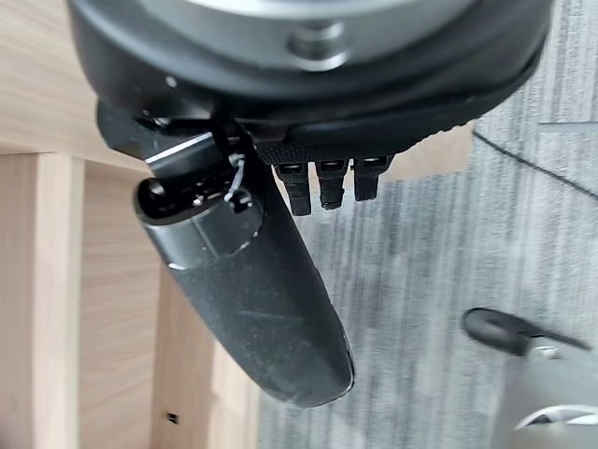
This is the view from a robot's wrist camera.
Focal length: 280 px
For this image, determine the depth of the surface at (484, 117). Use centimeters. Tell me briefly. Maybe 52.6 centimeters.
From where this photo was taken, how far away is the surface at (527, 203)? Use centimeters. Tell me briefly. It's 49.8 centimeters away.
Which is closer to where the photo was taken from, the surface at (578, 28) or the surface at (117, 37)? Tell me briefly. The surface at (117, 37) is nearer.
Quick one: depth of the surface at (246, 312)? Use centimeters. Tell me briefly. Maybe 6.8 centimeters.
